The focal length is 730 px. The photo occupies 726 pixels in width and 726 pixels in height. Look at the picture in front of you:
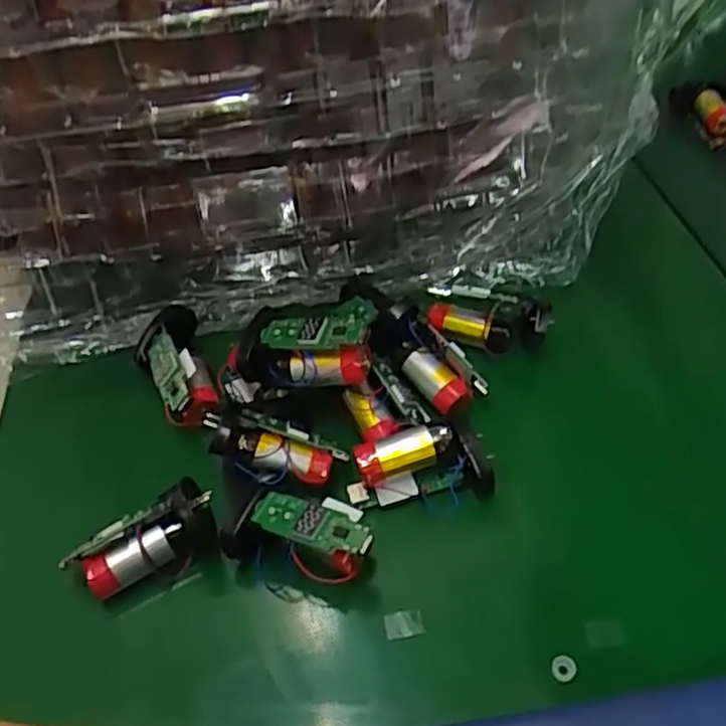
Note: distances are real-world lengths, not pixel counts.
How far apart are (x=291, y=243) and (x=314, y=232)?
0.040 ft

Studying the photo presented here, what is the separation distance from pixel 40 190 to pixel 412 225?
0.15 metres

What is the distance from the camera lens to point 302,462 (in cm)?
26.8

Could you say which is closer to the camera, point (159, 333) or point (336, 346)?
point (336, 346)

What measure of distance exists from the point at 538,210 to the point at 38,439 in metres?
0.26

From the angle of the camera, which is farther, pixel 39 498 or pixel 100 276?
pixel 39 498

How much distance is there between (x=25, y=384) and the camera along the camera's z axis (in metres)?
0.33

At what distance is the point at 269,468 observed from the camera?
265 millimetres

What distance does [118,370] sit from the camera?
1.118 ft

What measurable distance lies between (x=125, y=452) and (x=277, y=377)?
0.14 metres

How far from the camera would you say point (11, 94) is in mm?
233

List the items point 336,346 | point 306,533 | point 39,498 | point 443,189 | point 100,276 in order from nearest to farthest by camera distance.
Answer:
point 306,533 → point 336,346 → point 443,189 → point 100,276 → point 39,498

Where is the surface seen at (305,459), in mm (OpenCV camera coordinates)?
(-21, 35, 268)

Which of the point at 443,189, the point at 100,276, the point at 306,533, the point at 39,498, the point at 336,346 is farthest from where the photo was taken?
the point at 39,498

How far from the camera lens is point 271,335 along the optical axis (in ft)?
0.91

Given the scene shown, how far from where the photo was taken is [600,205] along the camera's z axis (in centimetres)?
32.7

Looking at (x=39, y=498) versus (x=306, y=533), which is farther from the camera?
(x=39, y=498)

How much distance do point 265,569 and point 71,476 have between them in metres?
0.17

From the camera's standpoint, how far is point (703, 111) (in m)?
0.42

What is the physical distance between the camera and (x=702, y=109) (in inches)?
16.73

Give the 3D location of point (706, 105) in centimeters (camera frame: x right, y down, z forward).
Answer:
(20.0, -15.1, 42.4)

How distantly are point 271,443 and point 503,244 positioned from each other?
144 millimetres

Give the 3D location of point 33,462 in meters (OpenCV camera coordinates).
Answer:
(-0.165, 0.050, 0.365)
